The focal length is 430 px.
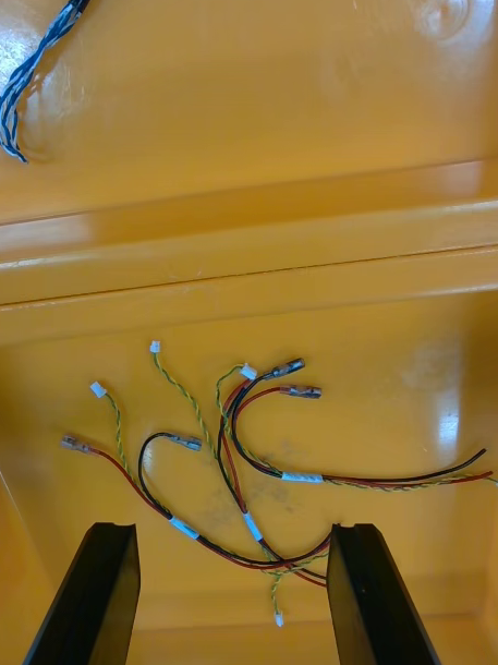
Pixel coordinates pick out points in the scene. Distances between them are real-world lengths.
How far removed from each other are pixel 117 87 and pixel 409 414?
215 millimetres

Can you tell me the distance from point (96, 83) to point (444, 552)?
331mm

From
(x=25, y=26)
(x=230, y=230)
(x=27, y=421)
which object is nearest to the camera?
(x=230, y=230)

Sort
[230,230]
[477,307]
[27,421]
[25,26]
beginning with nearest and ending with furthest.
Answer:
[230,230] → [25,26] → [477,307] → [27,421]

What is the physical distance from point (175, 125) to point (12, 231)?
8.3 cm

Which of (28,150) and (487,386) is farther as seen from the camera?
(487,386)

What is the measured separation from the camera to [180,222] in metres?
0.157

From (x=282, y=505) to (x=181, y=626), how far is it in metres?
0.142

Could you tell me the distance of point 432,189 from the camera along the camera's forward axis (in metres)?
0.157

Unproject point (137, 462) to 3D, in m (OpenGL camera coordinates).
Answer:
(-0.065, -0.076, -0.251)

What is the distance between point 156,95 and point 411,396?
0.192m

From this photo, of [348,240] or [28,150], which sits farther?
[28,150]

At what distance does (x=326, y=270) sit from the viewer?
0.140m

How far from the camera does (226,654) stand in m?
0.306

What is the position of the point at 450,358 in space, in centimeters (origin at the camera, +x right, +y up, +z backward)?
(10.5, -1.3, -22.6)

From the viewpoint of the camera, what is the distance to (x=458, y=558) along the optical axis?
28.9 cm

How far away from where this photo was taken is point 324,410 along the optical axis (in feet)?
0.781

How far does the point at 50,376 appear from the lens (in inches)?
8.98

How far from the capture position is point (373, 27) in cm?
16.5

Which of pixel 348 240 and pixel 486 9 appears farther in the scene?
pixel 486 9

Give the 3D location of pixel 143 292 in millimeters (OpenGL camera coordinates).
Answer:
(-35, 13, -142)

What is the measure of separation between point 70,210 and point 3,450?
0.152 metres

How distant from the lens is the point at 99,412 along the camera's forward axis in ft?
0.778
